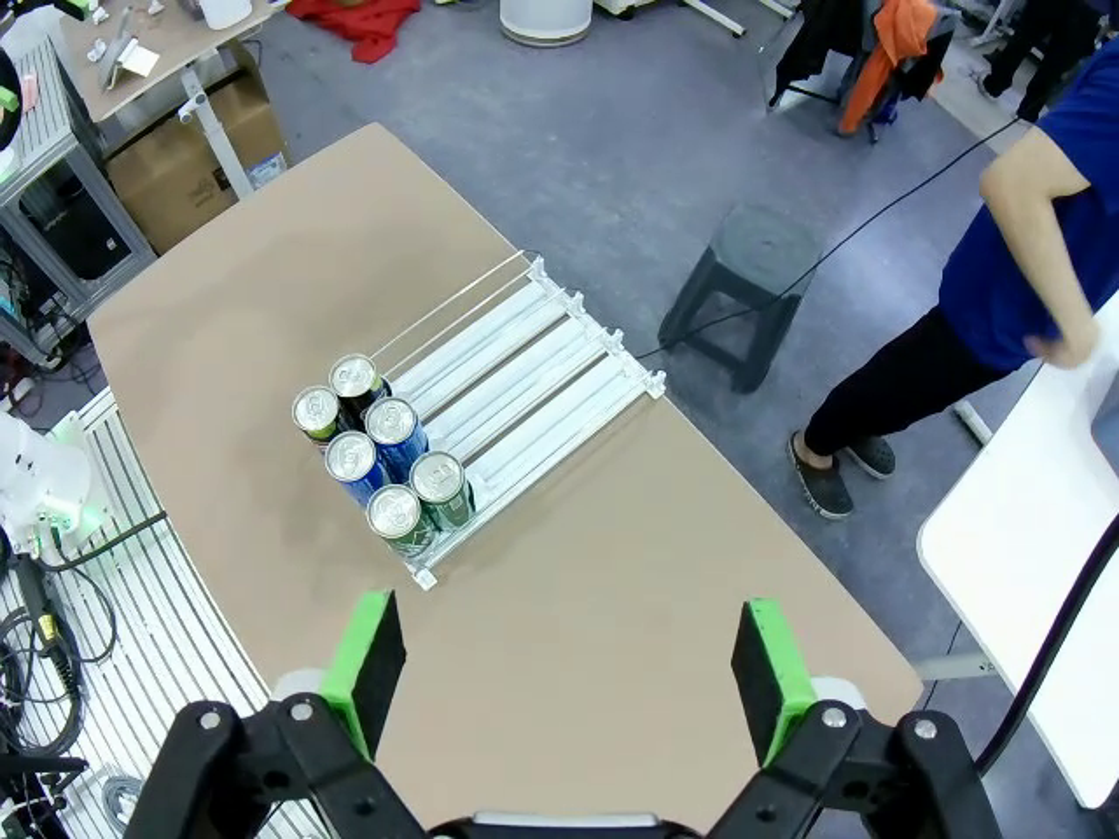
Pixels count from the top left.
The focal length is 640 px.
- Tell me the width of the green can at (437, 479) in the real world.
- Around 46 millimeters.
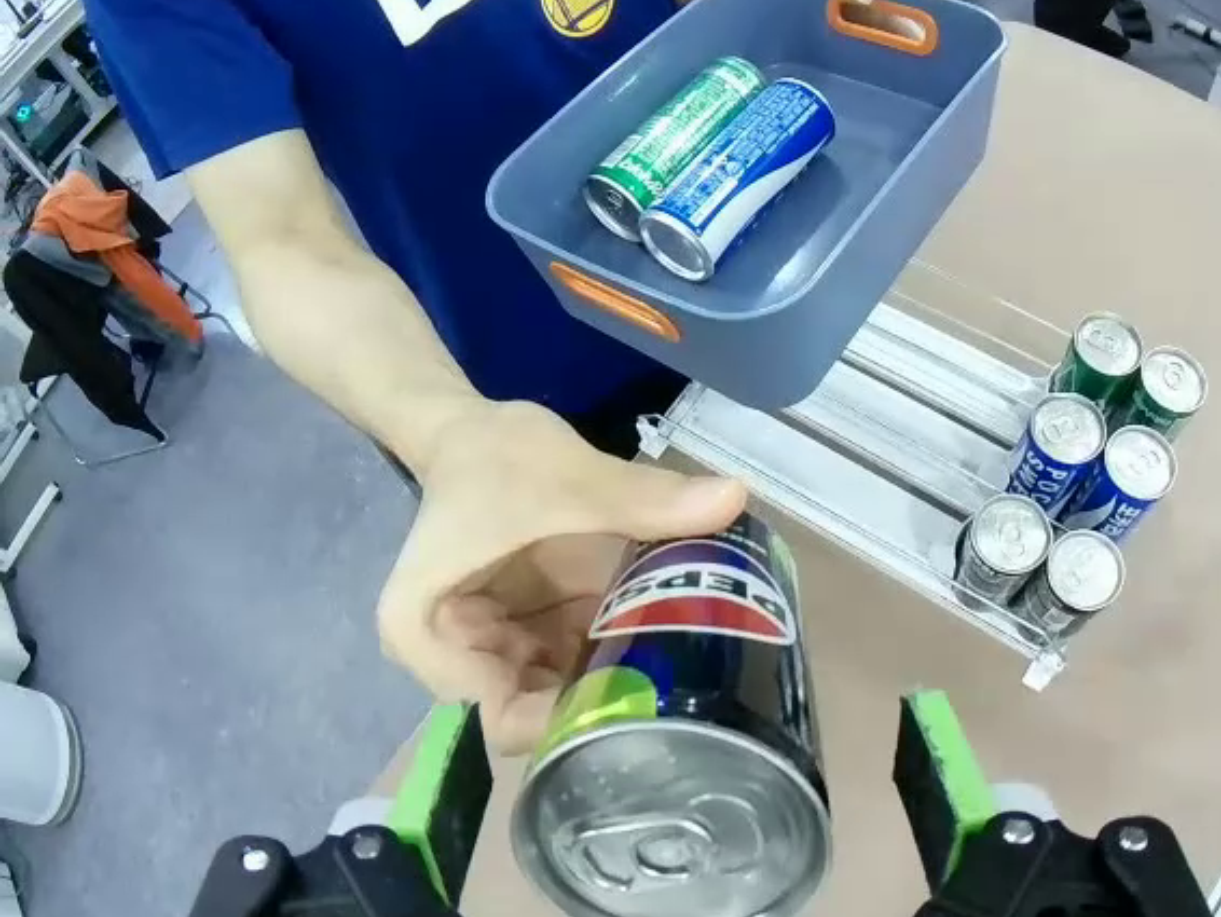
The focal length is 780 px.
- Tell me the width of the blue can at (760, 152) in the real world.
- Around 47 millimeters.
